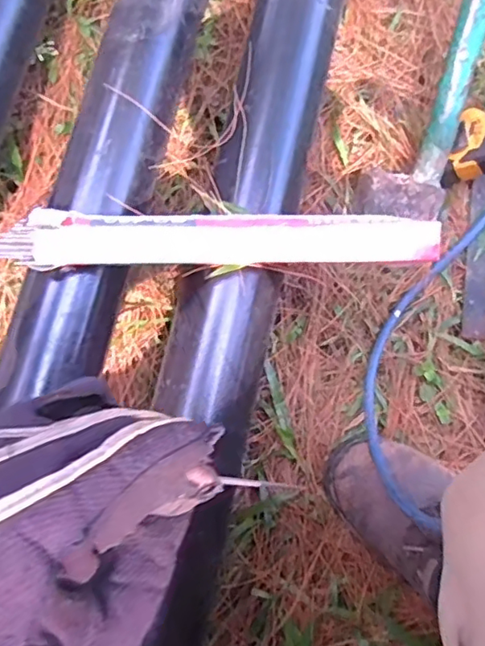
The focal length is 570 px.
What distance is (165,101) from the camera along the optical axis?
1.714 ft

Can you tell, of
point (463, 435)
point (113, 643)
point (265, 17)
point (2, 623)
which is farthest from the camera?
point (463, 435)

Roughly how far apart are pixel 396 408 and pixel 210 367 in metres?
0.252

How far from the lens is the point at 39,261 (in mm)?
450

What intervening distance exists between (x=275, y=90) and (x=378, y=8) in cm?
29.5

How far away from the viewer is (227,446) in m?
0.466

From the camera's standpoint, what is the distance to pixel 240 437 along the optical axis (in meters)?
0.480

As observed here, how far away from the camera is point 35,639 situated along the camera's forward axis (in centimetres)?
17.6

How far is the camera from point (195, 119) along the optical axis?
0.661 m

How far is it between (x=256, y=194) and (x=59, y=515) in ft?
1.197

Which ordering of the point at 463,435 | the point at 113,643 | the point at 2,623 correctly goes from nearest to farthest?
the point at 2,623 → the point at 113,643 → the point at 463,435

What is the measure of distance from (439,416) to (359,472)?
0.123 m

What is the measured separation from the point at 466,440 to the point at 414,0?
536 mm

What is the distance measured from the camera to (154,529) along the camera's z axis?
0.751ft

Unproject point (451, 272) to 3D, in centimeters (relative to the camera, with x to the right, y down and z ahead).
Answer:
(23.8, -5.8, 64.6)

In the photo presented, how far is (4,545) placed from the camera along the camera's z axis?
17.3 cm

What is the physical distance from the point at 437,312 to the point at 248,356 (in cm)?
26.8

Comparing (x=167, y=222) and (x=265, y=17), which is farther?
(x=265, y=17)

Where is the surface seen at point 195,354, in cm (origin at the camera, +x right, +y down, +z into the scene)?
(-3.9, 2.6, 47.8)

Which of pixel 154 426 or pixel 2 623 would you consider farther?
pixel 154 426

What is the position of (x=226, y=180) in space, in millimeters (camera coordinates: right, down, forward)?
(-14, -126, 497)

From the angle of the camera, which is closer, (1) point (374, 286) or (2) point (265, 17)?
(2) point (265, 17)

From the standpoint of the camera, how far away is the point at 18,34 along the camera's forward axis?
54.8cm
